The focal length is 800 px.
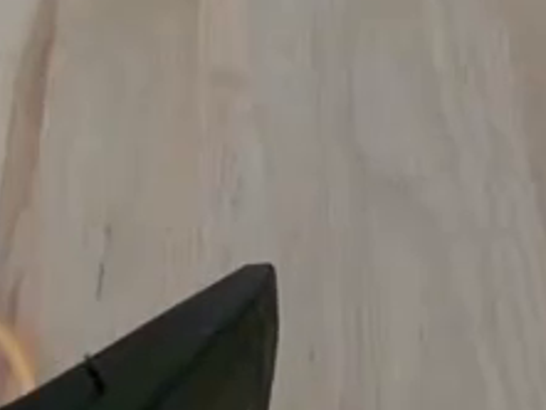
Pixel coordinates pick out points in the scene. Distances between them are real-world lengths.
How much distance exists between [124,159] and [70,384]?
0.165 metres

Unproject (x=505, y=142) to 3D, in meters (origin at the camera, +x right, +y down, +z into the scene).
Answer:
(0.064, -0.017, 0.214)

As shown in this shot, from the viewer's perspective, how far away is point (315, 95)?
0.762 feet

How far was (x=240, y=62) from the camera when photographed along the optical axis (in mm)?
242

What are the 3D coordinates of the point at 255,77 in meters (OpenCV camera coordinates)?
(-0.004, -0.038, 0.239)

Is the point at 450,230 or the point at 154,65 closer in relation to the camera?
the point at 450,230

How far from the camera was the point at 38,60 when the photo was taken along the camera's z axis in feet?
0.844

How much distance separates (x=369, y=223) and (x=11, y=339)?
96 mm

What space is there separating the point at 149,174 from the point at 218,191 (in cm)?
2.1

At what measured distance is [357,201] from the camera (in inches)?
8.49

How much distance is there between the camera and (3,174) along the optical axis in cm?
24.2

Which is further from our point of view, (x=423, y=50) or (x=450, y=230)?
(x=423, y=50)

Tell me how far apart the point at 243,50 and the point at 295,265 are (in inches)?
2.83

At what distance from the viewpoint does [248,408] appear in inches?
3.72

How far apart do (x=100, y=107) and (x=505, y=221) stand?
123mm

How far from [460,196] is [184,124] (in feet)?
0.271

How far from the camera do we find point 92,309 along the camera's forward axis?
0.218 metres

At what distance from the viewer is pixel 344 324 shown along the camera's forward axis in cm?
20.2

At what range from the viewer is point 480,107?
0.721 feet

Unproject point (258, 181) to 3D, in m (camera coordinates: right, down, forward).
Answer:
(-0.003, -0.007, 0.224)
